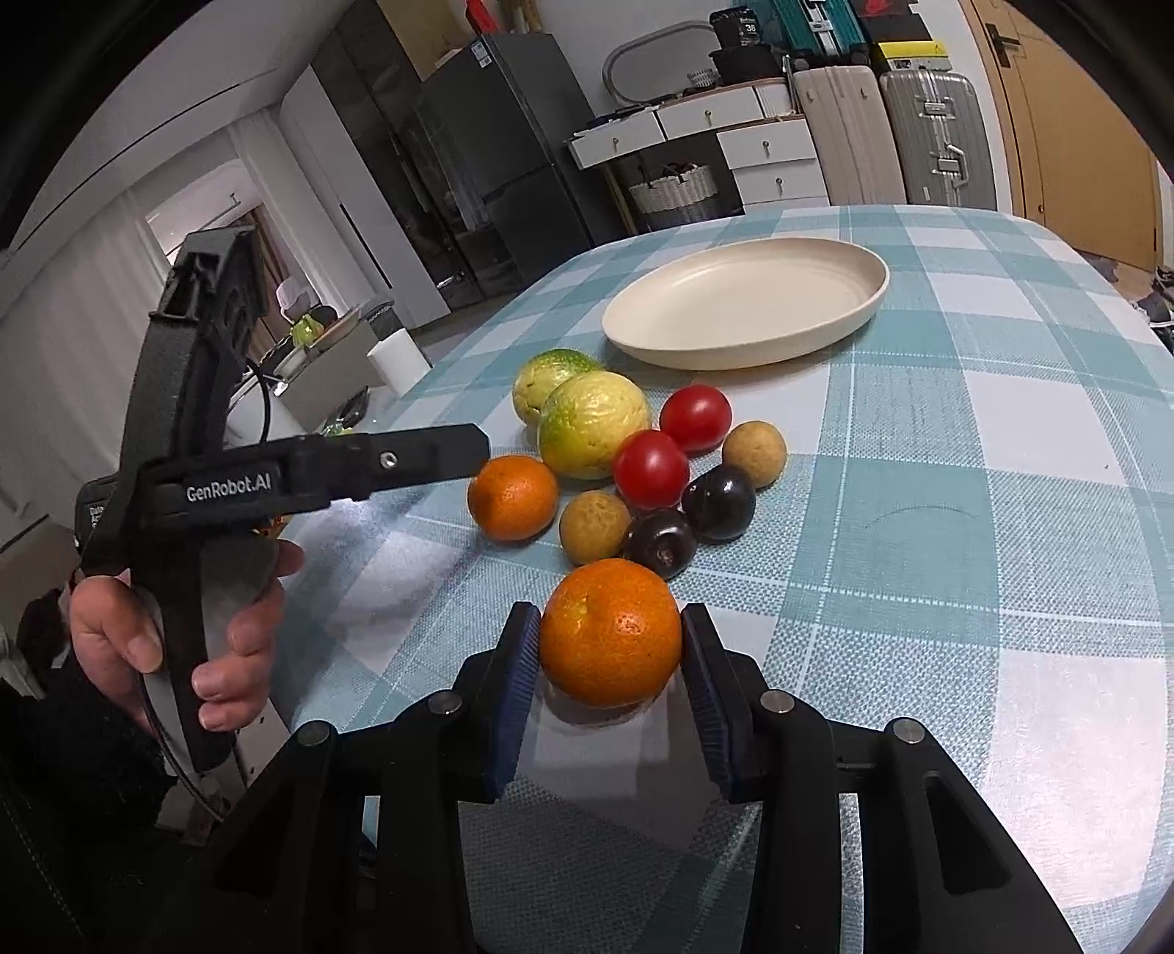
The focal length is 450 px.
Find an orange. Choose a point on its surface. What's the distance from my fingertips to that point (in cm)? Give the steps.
Where the fingertips would meet: pixel (611, 632), depth ≈ 12.9 cm
Orange: pixel (609, 637), depth ≈ 10.2 cm
Ahead = object depth − fingertip depth = 10.2 − 12.9 = -2.7 cm
Right of the fingertips ≈ -0.1 cm
Down from the fingertips ≈ -0.6 cm
Straight-line distance = √(ahead² + right² + down²) = √((-2.7)² + (-0.1)² + (-0.6)²) = 2.8 cm
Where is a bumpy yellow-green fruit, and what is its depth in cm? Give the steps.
Position in the image: (588, 415)
Edge pixels: (551, 467), (627, 379)
Size in pixels = √((627 − 551)² + (467 − 379)²) = 116 px
Actual size ≈ 4.8 cm
Distance from the camera = focal length × actual size / size in pixels = 450 × 4.8 / 116 = 18.6 cm
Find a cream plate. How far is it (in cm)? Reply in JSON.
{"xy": [756, 303], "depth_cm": 25.8}
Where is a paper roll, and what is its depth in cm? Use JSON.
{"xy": [397, 359], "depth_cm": 58.6}
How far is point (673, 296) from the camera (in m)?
0.309
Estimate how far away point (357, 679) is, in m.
0.167
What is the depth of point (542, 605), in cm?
16.0
